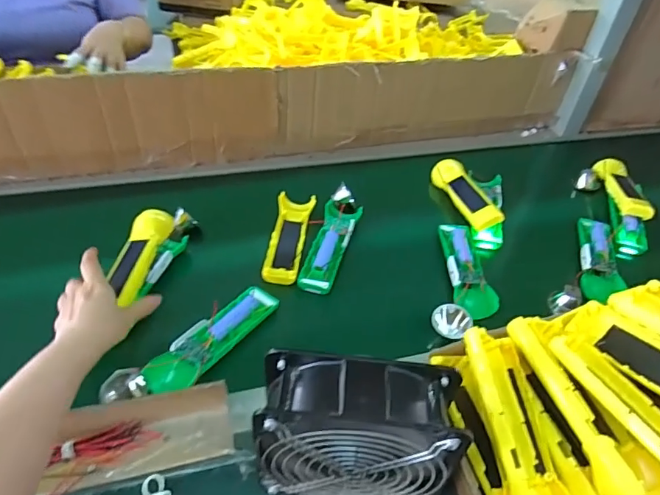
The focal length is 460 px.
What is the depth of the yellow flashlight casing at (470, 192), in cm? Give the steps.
Edges: (437, 162), (490, 226)
Physical span ≈ 12.9 cm
Apparent span = √((490 − 437)² + (226 − 162)²) = 83 px
Distance = focal length × physical span ÷ apparent span = 460 × 12.9 ÷ 83 = 71.5 cm
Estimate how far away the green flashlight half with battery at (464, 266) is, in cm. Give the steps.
Edges: (443, 224), (484, 318)
Physical span ≈ 13.5 cm
Apparent span = √((484 − 443)² + (318 − 224)²) = 103 px
Distance = focal length × physical span ÷ apparent span = 460 × 13.5 ÷ 103 = 60.3 cm
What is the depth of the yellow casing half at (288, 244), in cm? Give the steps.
Edges: (296, 203), (278, 284)
Physical span ≈ 11.5 cm
Apparent span = √((296 − 278)² + (284 − 203)²) = 83 px
Distance = focal length × physical span ÷ apparent span = 460 × 11.5 ÷ 83 = 63.7 cm
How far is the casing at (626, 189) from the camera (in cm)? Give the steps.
Edges: (603, 159), (644, 221)
Physical span ≈ 11.9 cm
Apparent span = √((644 − 603)² + (221 − 159)²) = 74 px
Distance = focal length × physical span ÷ apparent span = 460 × 11.9 ÷ 74 = 74.0 cm
